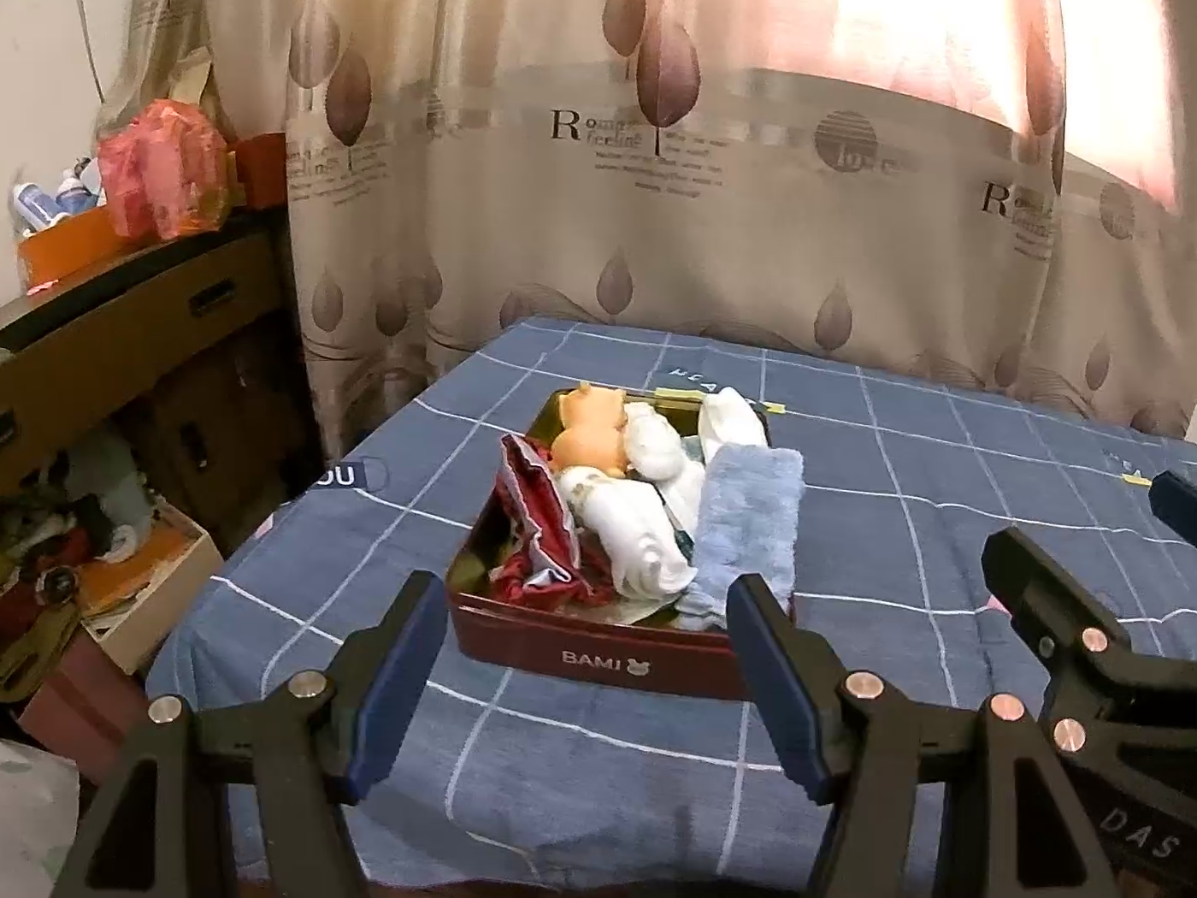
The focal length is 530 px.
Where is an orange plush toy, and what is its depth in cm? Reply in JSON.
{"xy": [591, 437], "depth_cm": 34.1}
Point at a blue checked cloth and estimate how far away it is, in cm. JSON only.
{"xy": [937, 531], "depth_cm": 34.2}
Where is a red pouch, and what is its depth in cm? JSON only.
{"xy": [539, 514], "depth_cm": 25.7}
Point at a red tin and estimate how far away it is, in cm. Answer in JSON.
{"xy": [595, 655], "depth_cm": 23.8}
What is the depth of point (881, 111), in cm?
44.9
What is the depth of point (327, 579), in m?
0.30
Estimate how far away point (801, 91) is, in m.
0.46
